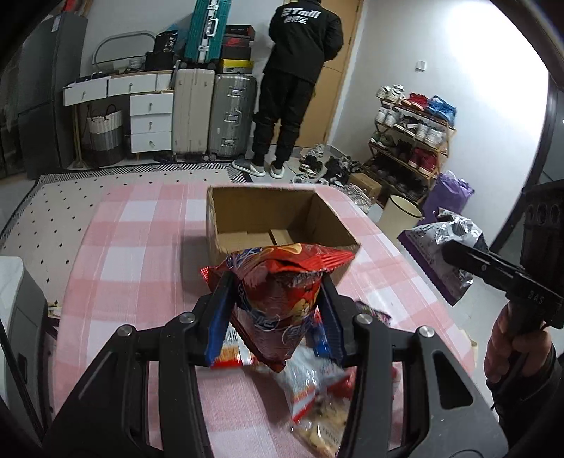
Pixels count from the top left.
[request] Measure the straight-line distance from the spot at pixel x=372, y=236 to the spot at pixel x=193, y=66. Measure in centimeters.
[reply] 216.0
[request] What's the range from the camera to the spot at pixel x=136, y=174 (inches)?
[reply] 67.7
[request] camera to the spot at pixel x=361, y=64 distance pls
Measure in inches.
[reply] 89.1
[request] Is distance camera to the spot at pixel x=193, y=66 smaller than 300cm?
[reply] yes
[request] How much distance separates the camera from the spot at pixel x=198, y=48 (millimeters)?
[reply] 1441
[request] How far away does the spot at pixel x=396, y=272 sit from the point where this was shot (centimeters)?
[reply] 48.3
